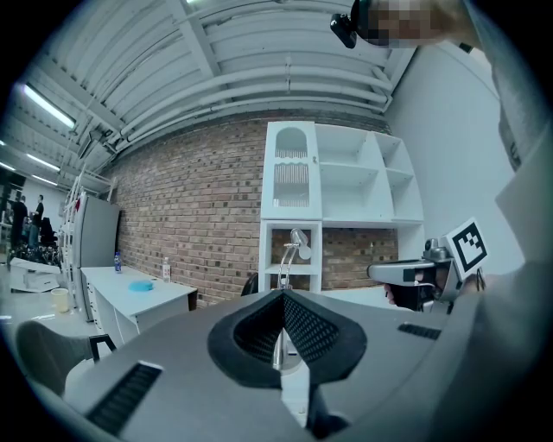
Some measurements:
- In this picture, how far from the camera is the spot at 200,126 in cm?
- approximately 120.5 cm
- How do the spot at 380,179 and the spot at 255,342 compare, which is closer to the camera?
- the spot at 255,342
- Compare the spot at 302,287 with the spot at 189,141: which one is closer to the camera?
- the spot at 302,287
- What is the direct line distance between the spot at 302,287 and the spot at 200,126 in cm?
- approximately 197.0 cm
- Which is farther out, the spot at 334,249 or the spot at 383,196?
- the spot at 334,249
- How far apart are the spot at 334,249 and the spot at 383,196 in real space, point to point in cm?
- approximately 47.2 cm
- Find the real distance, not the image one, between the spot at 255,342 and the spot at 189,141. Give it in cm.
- approximately 178.3 cm
